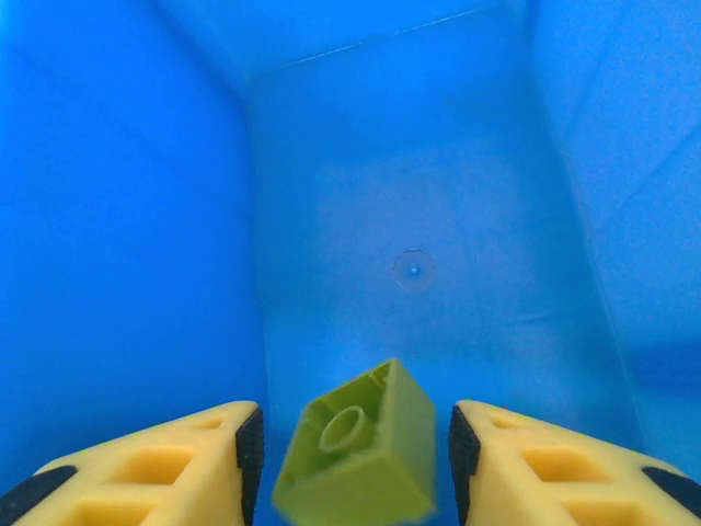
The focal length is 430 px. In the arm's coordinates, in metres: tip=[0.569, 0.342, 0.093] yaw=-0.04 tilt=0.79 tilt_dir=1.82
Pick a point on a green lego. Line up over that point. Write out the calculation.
Green lego: pixel (358, 462)
Spot straight below the gripper: (364, 418)
Gap right in the image ≈ 0.000 m
Gap up in the image ≈ -0.008 m
Image right, in the arm's axes = (cos(yaw), sin(yaw)) = (cos(-0.04), sin(-0.04)) = (0.999, -0.040)
Image up, in the arm's axes = (-sin(yaw), cos(yaw)) = (0.040, 0.999)
Move = gap right · image right + gap up · image up = 0.000 · (0.999, -0.040) + (-0.008) · (0.040, 0.999) = (0.000, -0.008) m
Goal = tip + move = (0.569, 0.342) + (0.000, -0.008) = (0.569, 0.334) m
Length of the move = √(0.000² + (-0.008)²) = 0.008 m
Already lined up (within 0.02 m)? 0.008 < 0.02, so yes
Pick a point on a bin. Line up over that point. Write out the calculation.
Bin: pixel (264, 199)
Spot straight below the gripper: (364, 418)
Gap right in the image ≈ -0.057 m
Gap up in the image ≈ 0.085 m
Image right, in the arm's axes = (cos(yaw), sin(yaw)) = (cos(-0.04), sin(-0.04)) = (0.999, -0.040)
Image up, in the arm's axes = (-sin(yaw), cos(yaw)) = (0.040, 0.999)
Move = gap right · image right + gap up · image up = -0.057 · (0.999, -0.040) + 0.085 · (0.040, 0.999) = (-0.054, 0.087) m
Goal = tip + move = (0.569, 0.342) + (-0.054, 0.087) = (0.515, 0.429) m
Length of the move = √((-0.054)² + 0.087²) = 0.102 m
Already lined up (within 0.02 m)? 0.102 ≥ 0.02, so no
